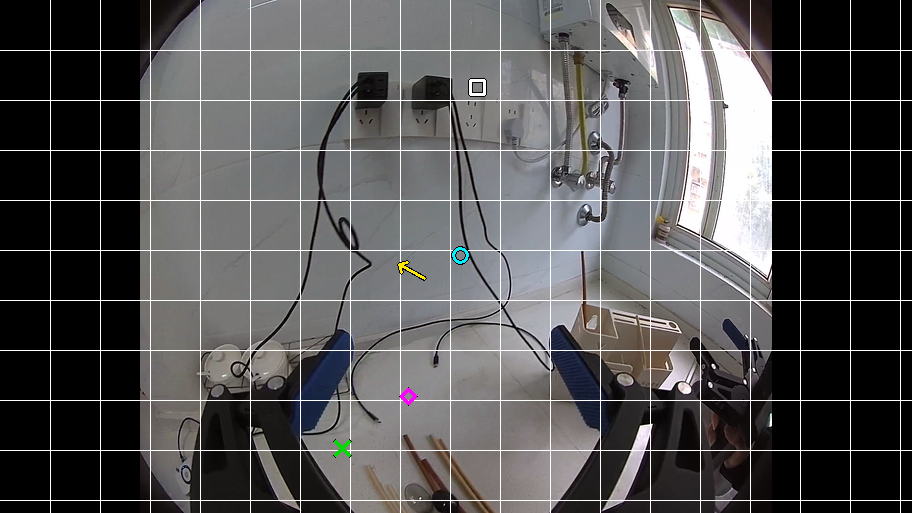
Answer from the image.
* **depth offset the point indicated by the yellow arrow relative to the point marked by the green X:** 6.5 in.
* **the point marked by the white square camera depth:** 13.2 in.
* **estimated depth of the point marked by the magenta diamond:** 14.9 in.
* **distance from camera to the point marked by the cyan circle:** 18.9 in.
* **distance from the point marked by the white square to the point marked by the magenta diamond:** 21.8 in.
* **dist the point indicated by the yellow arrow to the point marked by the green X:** 13.3 in.
